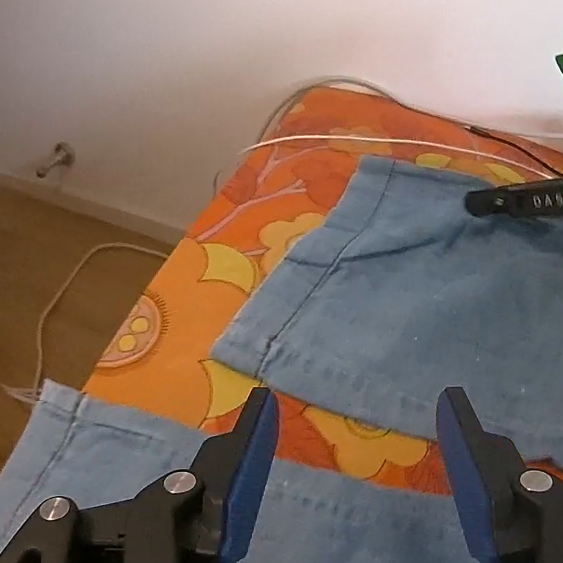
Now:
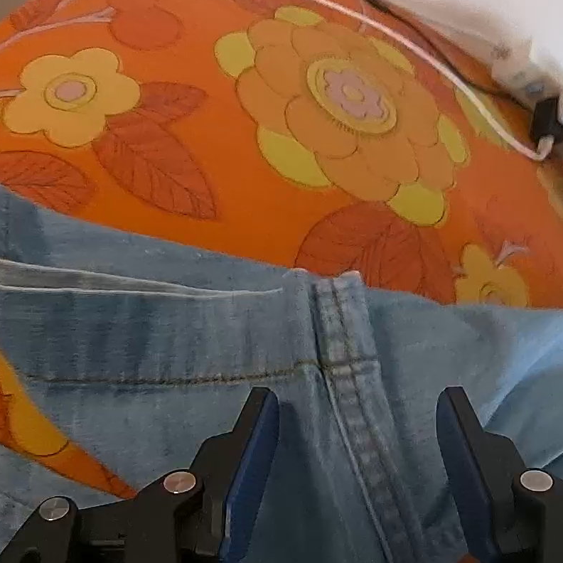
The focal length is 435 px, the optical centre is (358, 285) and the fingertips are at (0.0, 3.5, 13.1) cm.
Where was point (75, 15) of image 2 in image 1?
[277, 189]
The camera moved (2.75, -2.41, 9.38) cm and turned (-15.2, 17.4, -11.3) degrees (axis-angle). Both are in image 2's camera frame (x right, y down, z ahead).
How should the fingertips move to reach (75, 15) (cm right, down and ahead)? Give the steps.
Match in image 1: (277, 189)
Lens distortion: too large to triangulate
Depth ≈ 16.6 cm
Right of the camera ≈ -15.5 cm
Down from the camera ≈ -14.8 cm
From the fingertips = (right, down, depth) - fingertips = (-15.5, -14.8, 16.6) - (0.0, 3.5, 13.1) = (-15.5, -18.3, 3.5) cm
If I closed now, would that point be between the fingertips? no
